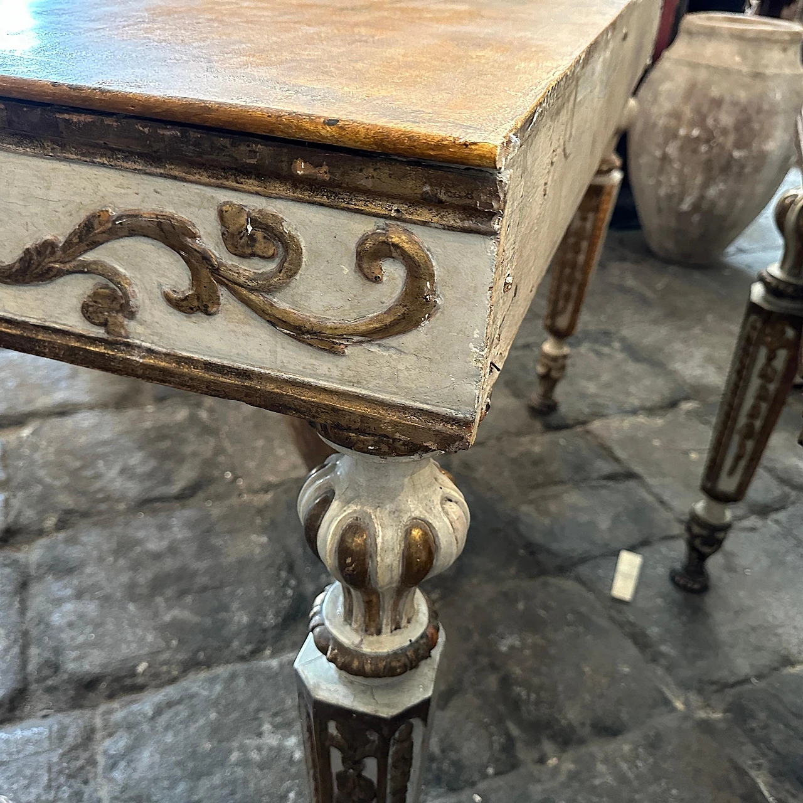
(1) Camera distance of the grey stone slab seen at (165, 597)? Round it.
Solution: 1.5 metres
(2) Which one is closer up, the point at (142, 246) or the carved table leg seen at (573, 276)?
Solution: The point at (142, 246)
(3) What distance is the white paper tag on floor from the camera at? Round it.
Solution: 1.5 metres
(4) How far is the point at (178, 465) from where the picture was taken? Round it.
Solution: 1.7 metres
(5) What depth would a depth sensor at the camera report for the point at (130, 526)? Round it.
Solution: 1.6 metres
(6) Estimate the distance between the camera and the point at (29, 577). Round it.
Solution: 1.5 metres
